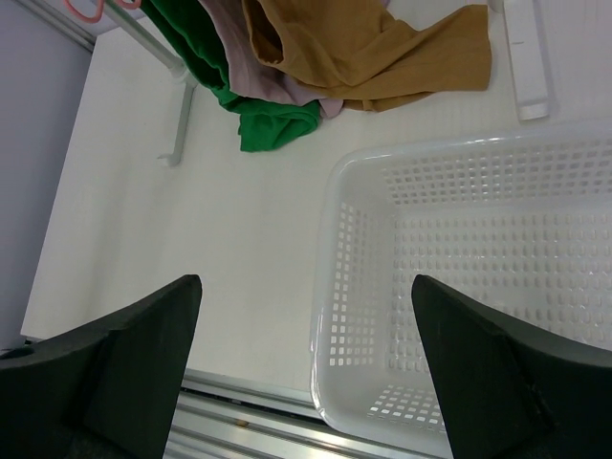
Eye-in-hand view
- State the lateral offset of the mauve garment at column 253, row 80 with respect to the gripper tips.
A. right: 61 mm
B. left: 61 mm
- B
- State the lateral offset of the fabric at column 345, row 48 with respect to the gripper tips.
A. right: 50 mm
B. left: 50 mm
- A
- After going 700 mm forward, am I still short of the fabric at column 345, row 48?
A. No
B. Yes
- A
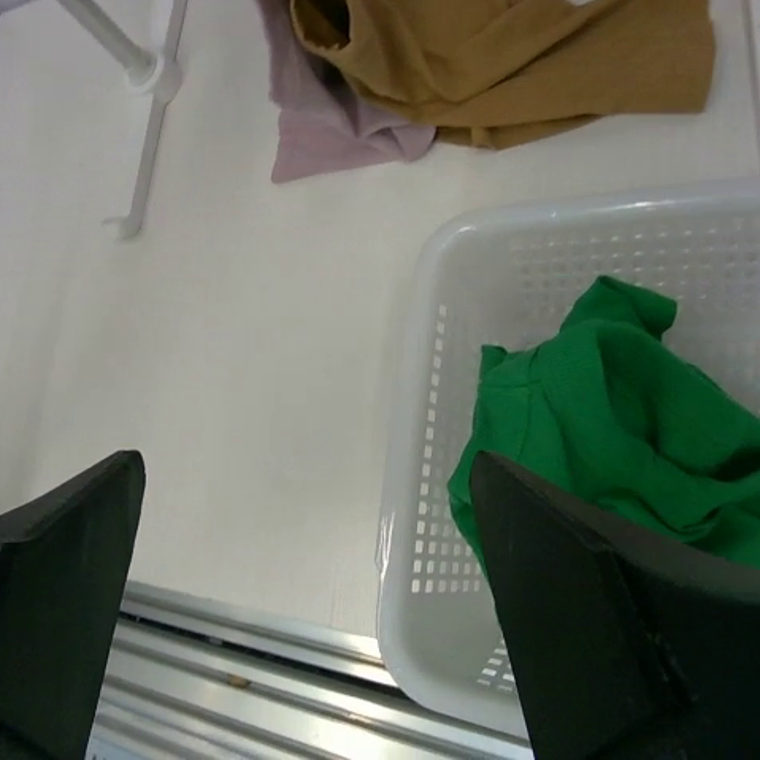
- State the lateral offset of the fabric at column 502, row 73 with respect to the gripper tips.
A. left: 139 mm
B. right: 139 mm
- B
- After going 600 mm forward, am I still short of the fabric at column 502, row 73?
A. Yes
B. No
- B
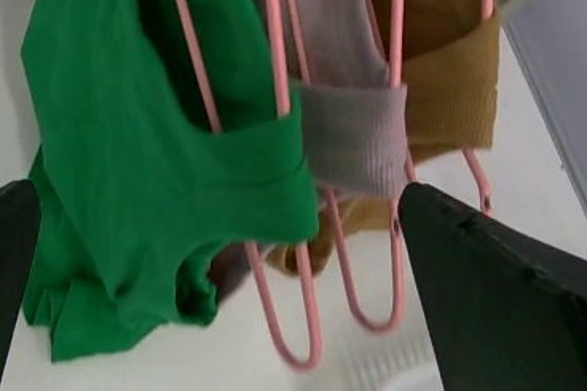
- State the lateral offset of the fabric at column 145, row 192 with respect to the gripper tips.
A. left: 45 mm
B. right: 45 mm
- A
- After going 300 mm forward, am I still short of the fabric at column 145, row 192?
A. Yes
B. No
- B
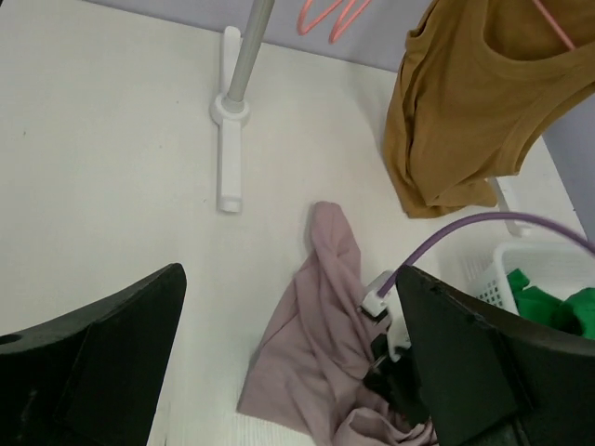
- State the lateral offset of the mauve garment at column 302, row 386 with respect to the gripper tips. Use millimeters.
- right: 6 mm
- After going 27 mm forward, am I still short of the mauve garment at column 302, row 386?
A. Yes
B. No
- A
